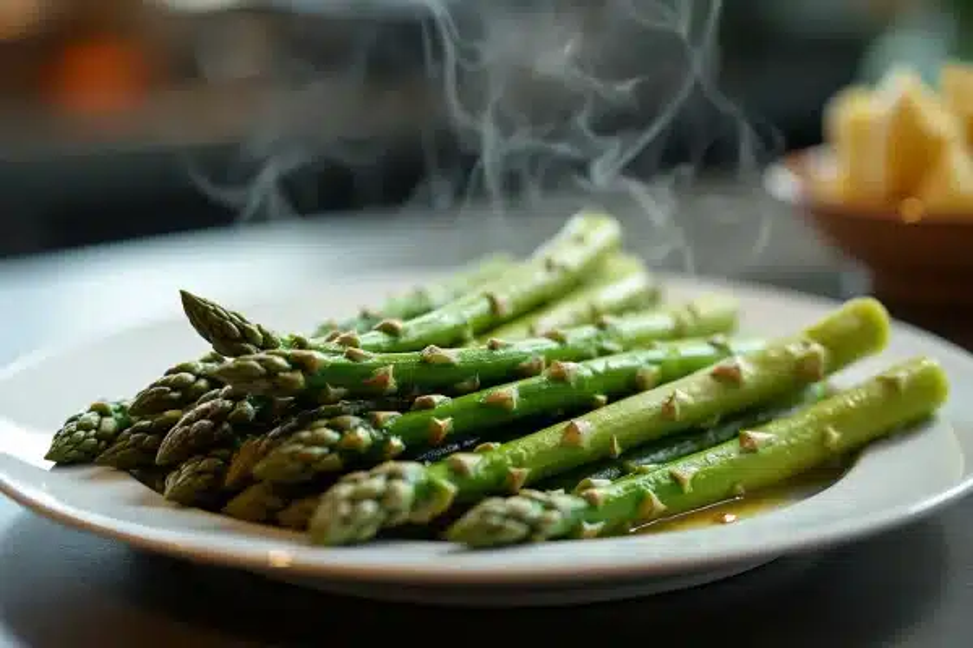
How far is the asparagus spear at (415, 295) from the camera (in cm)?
59.0
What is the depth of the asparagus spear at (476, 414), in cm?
48.7
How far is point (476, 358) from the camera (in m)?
0.491
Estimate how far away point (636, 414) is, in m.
0.491
